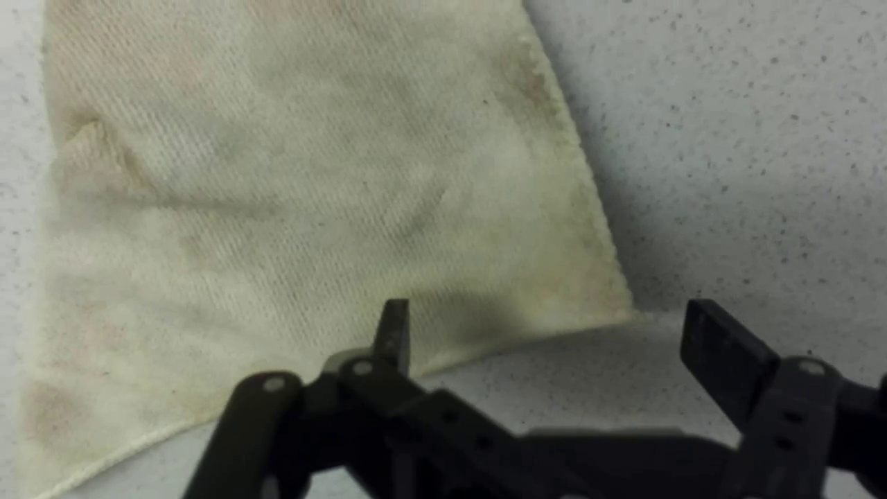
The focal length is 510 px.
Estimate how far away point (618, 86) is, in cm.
16.4
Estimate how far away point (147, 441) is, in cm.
21.7
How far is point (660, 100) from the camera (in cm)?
16.6
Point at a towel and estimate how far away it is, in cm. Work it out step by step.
Position in the image: (312, 174)
Opposite edges: (34, 253), (561, 92)
Apparent size = √((561 − 34)² + (253 − 92)²) = 551 px
Real size ≈ 20.1 cm
Distance = focal length × real size ÷ apparent size = 510 × 20.1 ÷ 551 = 18.6 cm
